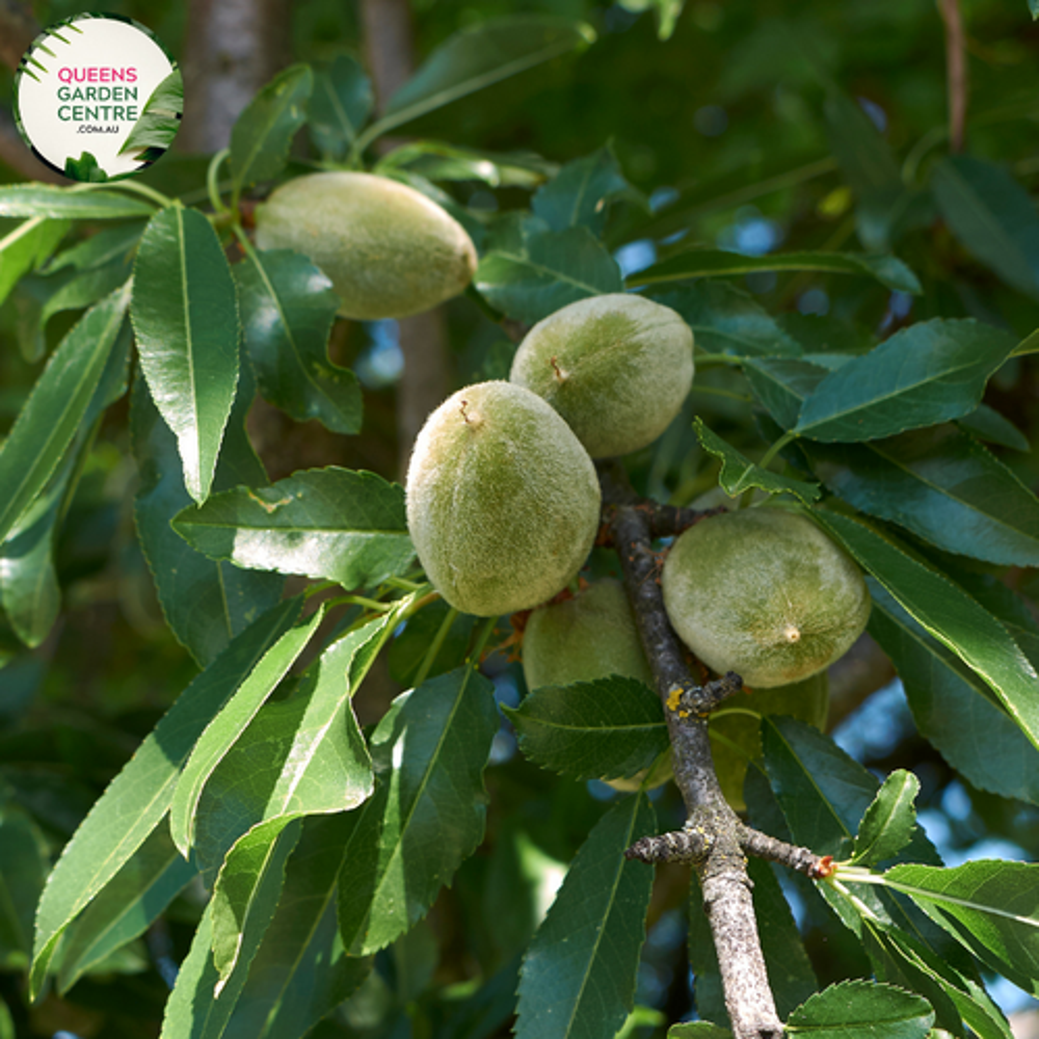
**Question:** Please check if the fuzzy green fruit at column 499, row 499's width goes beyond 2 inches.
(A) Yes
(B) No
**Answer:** B

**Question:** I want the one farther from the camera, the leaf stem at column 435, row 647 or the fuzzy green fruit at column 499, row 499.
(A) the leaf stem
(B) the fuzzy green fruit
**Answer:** A

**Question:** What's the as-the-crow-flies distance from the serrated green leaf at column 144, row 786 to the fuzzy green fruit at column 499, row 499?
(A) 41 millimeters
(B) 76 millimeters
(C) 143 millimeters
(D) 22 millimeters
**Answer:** B

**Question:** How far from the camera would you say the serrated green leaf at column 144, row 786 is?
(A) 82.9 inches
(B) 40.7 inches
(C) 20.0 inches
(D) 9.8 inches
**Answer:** D

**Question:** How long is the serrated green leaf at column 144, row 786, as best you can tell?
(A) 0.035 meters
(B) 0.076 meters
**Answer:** B

